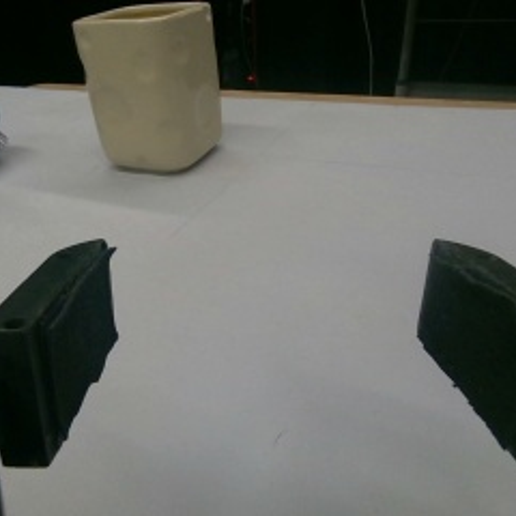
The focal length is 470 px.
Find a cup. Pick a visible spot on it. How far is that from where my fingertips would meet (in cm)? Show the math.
Where the fingertips would meet: at (266, 285), depth ≈ 11.2 cm
Cup: at (145, 44), depth ≈ 29.7 cm
Forward = object depth - fingertip depth = 29.7 - 11.2 = 18.5 cm
Right of the fingertips ≈ -6.3 cm
Down from the fingertips ≈ -14.3 cm
Straight-line distance = √(forward² + right² + down²) = √(18.5² + (-6.3)² + (-14.3)²) = 24.2 cm
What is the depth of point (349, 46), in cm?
162.4
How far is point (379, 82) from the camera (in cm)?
163.3
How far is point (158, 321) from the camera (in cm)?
21.6
